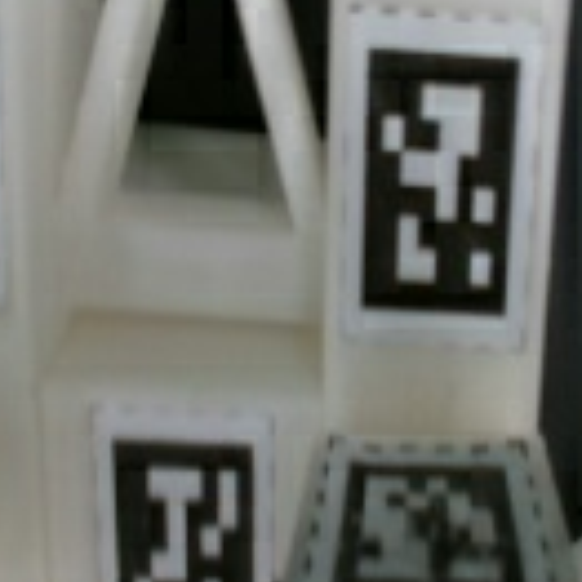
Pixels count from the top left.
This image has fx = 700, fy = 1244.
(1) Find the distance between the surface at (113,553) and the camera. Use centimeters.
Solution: 10.4
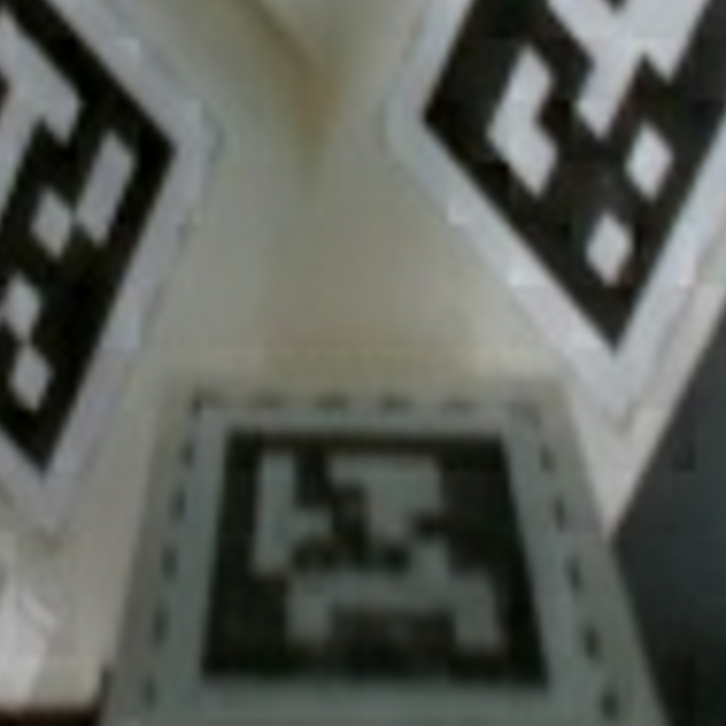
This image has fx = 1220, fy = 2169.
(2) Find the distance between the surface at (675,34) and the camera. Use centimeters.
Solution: 9.4
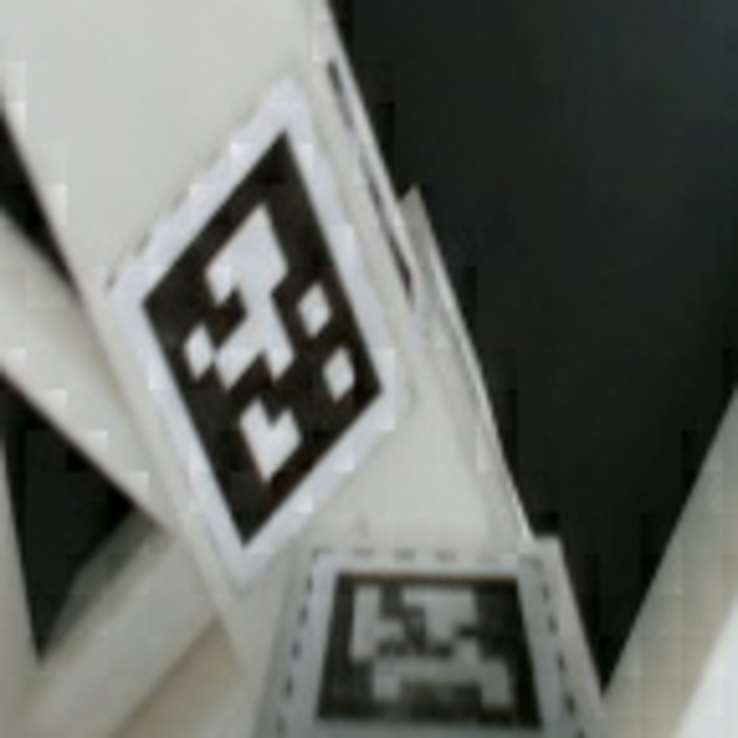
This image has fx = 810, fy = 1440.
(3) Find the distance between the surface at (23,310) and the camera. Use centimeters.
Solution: 10.1
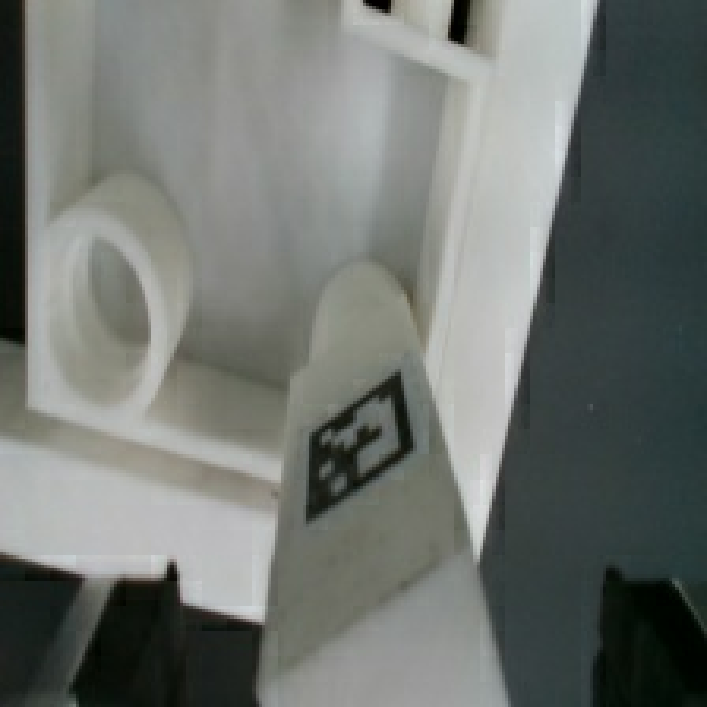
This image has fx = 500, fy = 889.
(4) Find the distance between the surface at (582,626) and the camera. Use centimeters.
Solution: 18.9
